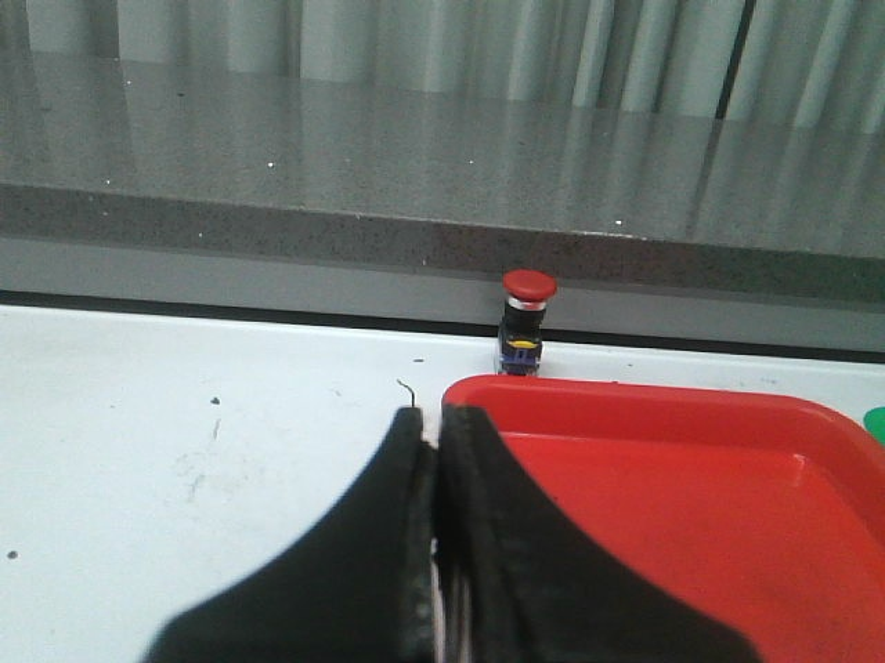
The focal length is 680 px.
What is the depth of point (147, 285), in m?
0.543
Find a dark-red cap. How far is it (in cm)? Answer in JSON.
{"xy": [527, 283], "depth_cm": 47.6}
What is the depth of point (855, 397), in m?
0.528
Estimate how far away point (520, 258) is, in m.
0.533
